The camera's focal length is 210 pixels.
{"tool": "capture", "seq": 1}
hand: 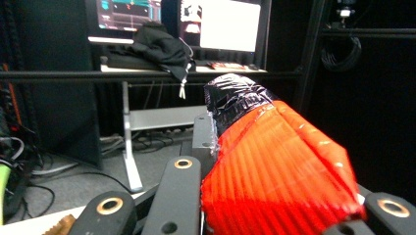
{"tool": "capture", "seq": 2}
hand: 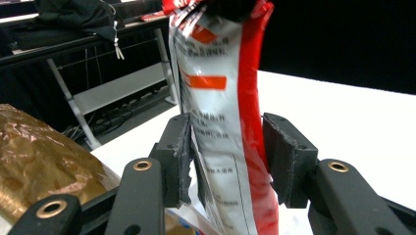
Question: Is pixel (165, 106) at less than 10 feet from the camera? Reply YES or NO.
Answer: YES

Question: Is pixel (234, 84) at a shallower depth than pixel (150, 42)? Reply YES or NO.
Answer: YES

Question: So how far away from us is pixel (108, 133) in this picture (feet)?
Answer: 5.4 feet

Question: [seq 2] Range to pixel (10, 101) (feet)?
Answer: 3.3 feet

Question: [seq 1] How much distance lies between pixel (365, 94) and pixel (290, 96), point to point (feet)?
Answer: 1.4 feet

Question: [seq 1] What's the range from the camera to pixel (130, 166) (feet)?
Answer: 4.9 feet

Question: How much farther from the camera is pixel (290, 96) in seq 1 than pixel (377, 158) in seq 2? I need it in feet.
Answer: 3.8 feet

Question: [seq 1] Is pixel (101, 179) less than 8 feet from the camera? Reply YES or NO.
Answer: YES

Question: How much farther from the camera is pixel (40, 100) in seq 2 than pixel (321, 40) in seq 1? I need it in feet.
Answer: 1.0 feet

